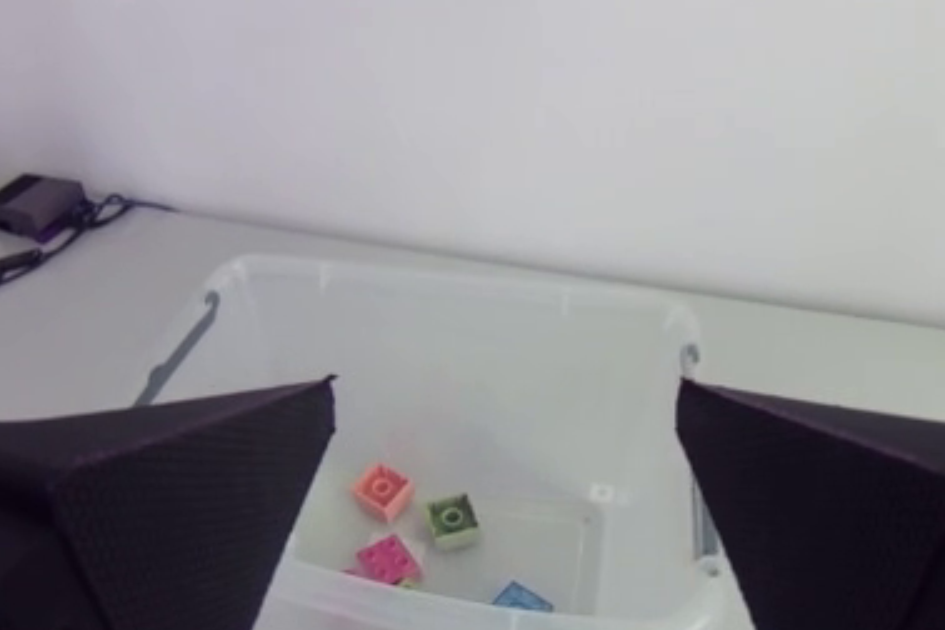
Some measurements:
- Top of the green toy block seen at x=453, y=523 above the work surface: 1.1 in
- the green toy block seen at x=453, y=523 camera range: 13.5 in
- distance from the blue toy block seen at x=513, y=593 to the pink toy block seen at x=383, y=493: 4.6 in
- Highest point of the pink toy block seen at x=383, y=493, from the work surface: 1.0 in
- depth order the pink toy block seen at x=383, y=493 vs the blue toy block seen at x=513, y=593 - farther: the pink toy block
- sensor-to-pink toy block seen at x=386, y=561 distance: 12.7 in
